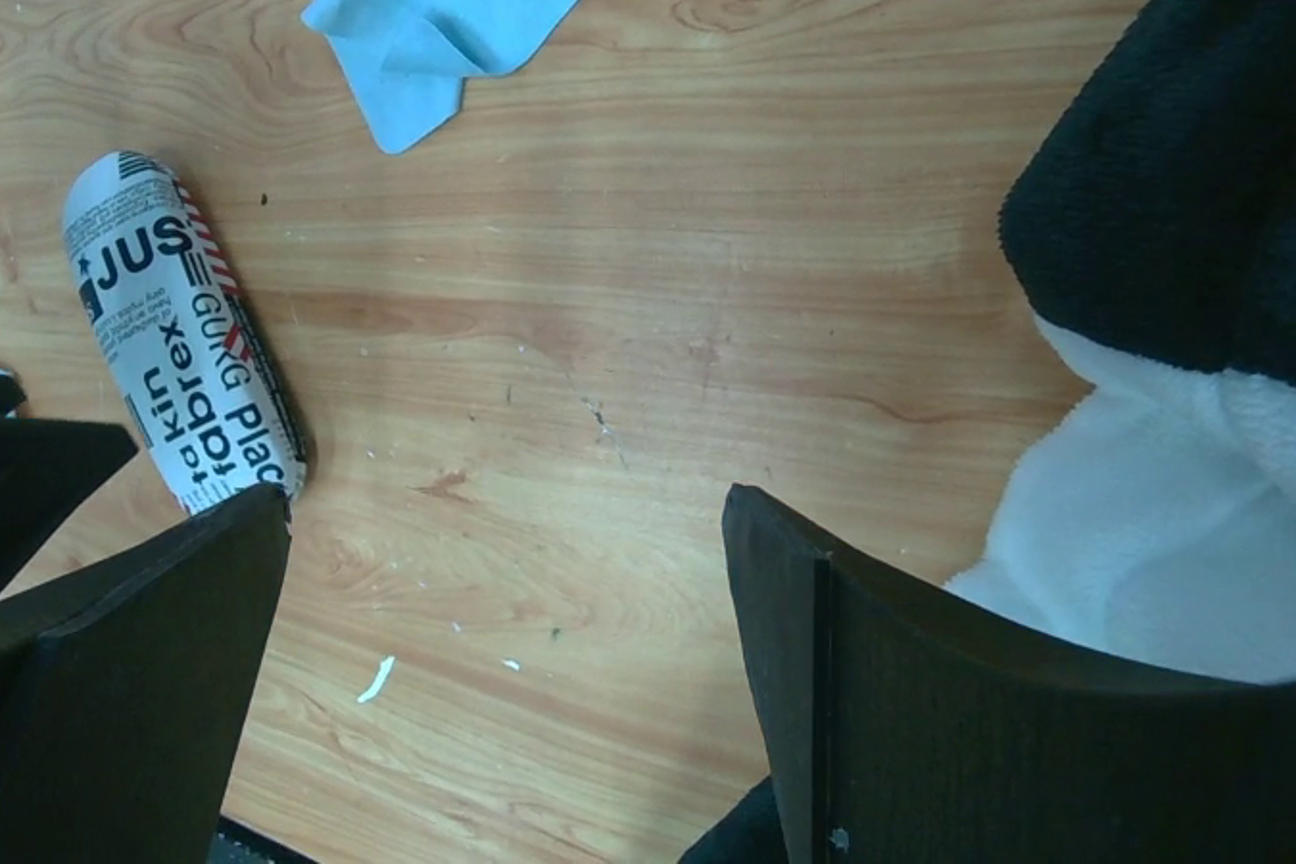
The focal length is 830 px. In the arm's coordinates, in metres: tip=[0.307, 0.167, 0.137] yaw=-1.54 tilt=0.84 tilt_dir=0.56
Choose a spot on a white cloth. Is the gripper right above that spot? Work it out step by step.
White cloth: at (1174, 528)
Spot straight below the gripper: (710, 407)
Offset right in the picture ~ 0.102 m
Offset up in the picture ~ 0.004 m
Picture right, in the arm's axes = (cos(yaw), sin(yaw)) = (cos(-1.54), sin(-1.54)) = (0.031, -1.000)
Picture up, in the arm's axes = (-sin(yaw), cos(yaw)) = (1.000, 0.031)
Move = offset right * picture right + offset up * picture up = 0.102 * (0.031, -1.000) + 0.004 * (1.000, 0.031) = (0.007, -0.102) m
Target = tip + move = (0.307, 0.167) + (0.007, -0.102) = (0.314, 0.065) m
Distance to move = sqrt(0.007**2 + (-0.102)**2) = 0.102 m
Lined up (within 0.02 m)? 0.102 >= 0.02, so no
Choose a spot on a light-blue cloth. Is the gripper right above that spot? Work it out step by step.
Light-blue cloth: at (432, 14)
Spot straight below the gripper: (710, 407)
Offset right in the picture ~ -0.088 m
Offset up in the picture ~ 0.120 m
Picture right, in the arm's axes = (cos(yaw), sin(yaw)) = (cos(-1.54), sin(-1.54)) = (0.031, -1.000)
Picture up, in the arm's axes = (-sin(yaw), cos(yaw)) = (1.000, 0.031)
Move = offset right * picture right + offset up * picture up = -0.088 * (0.031, -1.000) + 0.120 * (1.000, 0.031) = (0.117, 0.092) m
Target = tip + move = (0.307, 0.167) + (0.117, 0.092) = (0.424, 0.259) m
Distance to move = sqrt(0.117**2 + 0.092**2) = 0.149 m
Lined up (within 0.02 m)? 0.149 >= 0.02, so no
